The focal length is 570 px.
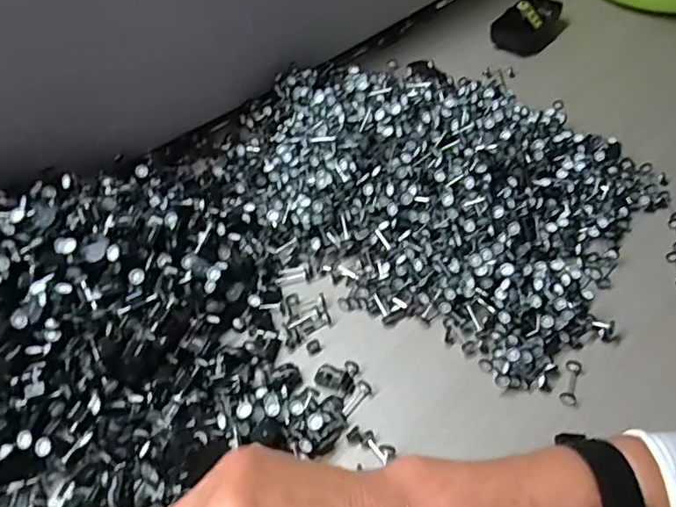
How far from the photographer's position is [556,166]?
486 mm

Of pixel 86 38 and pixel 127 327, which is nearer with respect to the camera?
pixel 127 327

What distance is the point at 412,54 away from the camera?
2.131 ft

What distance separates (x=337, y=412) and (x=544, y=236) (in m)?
0.215

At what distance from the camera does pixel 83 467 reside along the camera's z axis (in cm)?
35.7

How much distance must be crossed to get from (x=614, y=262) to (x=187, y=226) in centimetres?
33.8

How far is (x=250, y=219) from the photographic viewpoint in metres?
0.479

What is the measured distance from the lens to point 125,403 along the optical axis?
1.254 ft

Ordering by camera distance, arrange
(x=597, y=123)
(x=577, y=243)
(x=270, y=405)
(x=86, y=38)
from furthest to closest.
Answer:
(x=86, y=38), (x=597, y=123), (x=577, y=243), (x=270, y=405)

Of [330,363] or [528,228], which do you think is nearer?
[330,363]

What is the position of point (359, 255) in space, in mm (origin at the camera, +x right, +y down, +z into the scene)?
(18, 1, 461)

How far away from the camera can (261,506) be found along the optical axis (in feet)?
0.751

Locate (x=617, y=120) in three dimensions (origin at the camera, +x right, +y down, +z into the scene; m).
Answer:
(0.276, -0.131, 0.541)

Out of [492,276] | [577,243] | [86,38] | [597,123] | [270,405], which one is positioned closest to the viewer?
[270,405]

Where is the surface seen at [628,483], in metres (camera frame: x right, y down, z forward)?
(0.135, 0.107, 0.254)

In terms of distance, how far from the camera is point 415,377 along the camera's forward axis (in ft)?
1.291

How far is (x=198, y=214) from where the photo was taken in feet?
1.496

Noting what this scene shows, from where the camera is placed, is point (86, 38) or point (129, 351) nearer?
point (129, 351)

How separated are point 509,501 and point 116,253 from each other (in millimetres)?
291

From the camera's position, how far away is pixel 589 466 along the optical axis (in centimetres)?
26.1

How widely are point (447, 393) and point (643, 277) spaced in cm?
18.7

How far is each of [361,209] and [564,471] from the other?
0.848 feet

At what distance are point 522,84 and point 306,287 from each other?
1.121 feet
